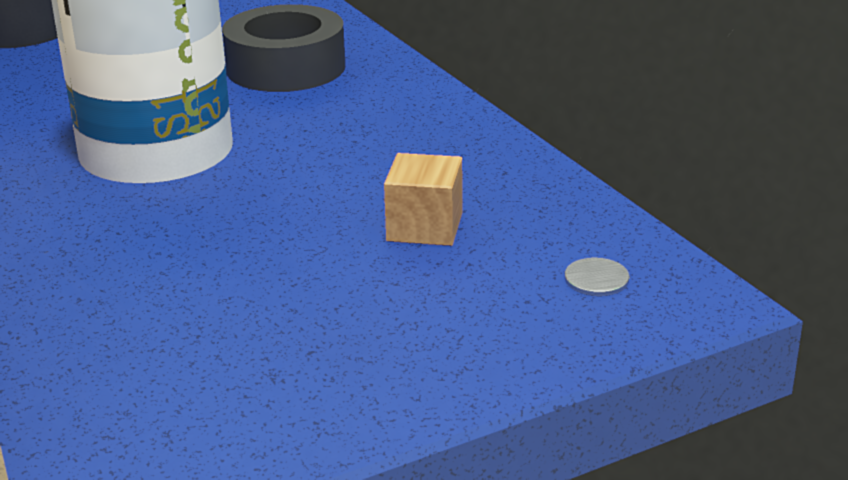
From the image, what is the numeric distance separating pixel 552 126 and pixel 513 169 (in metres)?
0.63

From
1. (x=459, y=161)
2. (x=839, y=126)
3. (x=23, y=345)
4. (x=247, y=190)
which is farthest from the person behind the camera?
(x=839, y=126)

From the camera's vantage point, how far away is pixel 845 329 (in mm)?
824

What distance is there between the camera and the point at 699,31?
87.9 centimetres

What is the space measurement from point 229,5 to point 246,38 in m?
0.10

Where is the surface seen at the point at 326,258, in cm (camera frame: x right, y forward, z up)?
(-3.1, 41.4, -0.6)

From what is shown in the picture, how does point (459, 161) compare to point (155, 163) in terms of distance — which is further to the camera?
point (155, 163)

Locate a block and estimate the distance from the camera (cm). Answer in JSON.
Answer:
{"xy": [423, 199], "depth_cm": 41.2}

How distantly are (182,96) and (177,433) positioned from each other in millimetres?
151

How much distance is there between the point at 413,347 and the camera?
370 mm

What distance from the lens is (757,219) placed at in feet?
2.87

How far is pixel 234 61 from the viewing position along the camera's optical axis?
53.0cm

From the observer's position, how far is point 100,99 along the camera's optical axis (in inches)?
17.61

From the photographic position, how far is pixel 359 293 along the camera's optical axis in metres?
0.40

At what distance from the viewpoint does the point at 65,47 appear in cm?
44.7

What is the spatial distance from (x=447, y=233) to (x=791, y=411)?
0.55m

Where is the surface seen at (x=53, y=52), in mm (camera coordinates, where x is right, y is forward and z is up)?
(-161, 570, 82)

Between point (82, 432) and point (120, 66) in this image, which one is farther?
point (120, 66)
